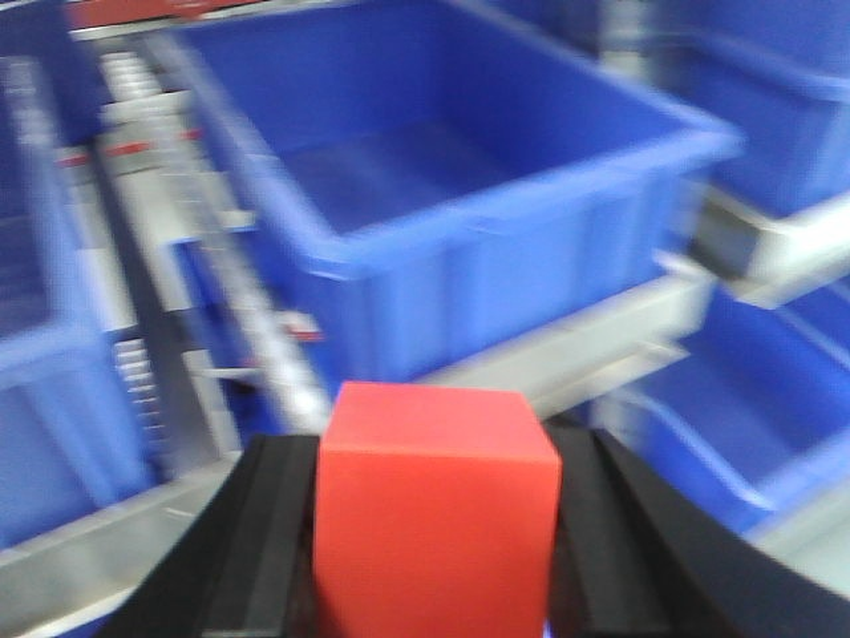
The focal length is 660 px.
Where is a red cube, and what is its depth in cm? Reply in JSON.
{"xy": [438, 488], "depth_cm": 9.2}
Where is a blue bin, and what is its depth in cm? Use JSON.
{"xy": [741, 424], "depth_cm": 111.0}
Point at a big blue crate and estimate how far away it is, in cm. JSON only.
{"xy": [456, 185], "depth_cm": 77.6}
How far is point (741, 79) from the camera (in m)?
0.685
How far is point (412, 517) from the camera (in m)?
0.093
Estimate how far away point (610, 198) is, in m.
0.524
